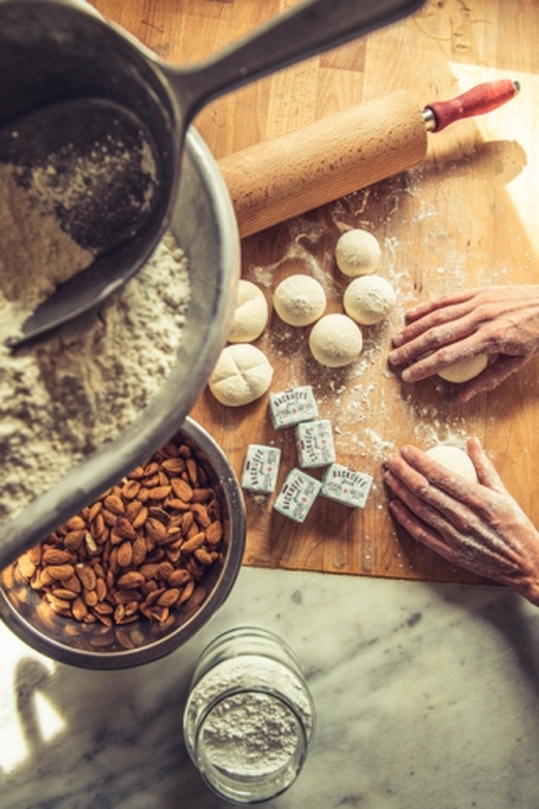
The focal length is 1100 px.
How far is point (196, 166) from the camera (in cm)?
76.6
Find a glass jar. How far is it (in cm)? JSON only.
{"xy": [248, 717], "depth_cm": 98.4}
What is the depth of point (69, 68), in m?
0.745
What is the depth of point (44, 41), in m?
0.734
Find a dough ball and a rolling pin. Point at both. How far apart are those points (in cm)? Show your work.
Dough ball: at (240, 375), depth ≈ 106.7 cm
Rolling pin: at (344, 154), depth ≈ 106.5 cm
Difference in the image plane ≈ 23.7 cm
Depth difference = 106.7 − 106.5 = 0.2 cm
Distance = √(difference in the image plane² + depth difference²) = √(23.7² + 0.2²) = 23.7 cm
